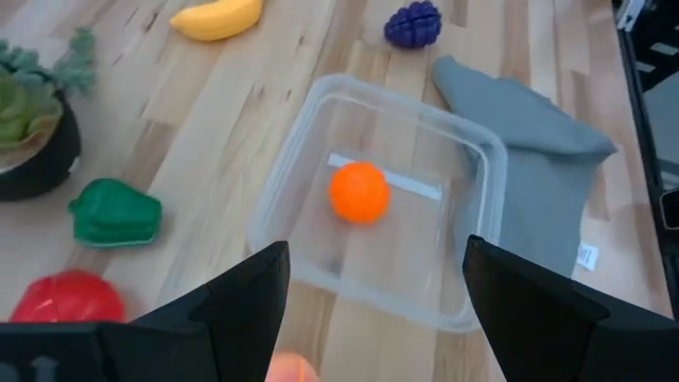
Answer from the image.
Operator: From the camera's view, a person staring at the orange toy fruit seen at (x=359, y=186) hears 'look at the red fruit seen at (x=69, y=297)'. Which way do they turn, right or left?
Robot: Left.
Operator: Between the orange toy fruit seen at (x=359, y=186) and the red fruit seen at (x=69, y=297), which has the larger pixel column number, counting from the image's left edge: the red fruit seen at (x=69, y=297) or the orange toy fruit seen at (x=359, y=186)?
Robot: The orange toy fruit.
